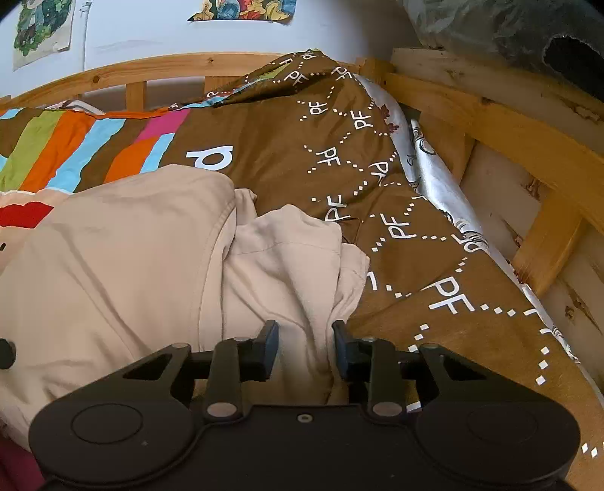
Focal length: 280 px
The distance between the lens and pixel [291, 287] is 5.6 inches.
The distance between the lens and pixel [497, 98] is 9.4 inches.
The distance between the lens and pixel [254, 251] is 6.4 inches.
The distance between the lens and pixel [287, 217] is 6.5 inches.
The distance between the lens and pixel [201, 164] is 13.8 inches.
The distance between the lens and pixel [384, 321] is 6.2 inches.
